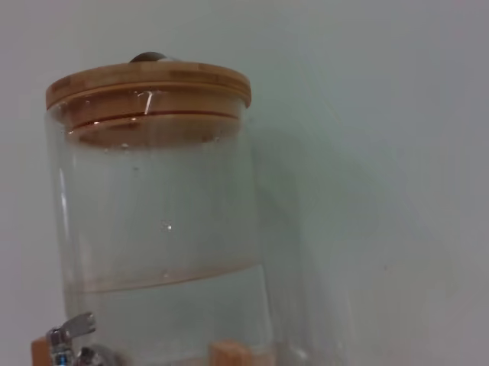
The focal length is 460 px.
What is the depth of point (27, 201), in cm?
58.7
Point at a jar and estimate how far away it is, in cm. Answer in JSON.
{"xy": [150, 152], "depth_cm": 30.2}
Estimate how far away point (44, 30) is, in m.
0.564
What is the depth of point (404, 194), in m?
0.377
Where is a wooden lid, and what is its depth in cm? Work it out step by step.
Location: (147, 74)
Edge pixels: (50, 85), (249, 83)
Apparent size = sqrt((249 - 50)^2 + (85 - 83)^2) = 199 px
Physical size ≈ 13.6 cm
Distance = focal length * physical size / apparent size = 460 * 13.6 / 199 = 31.4 cm
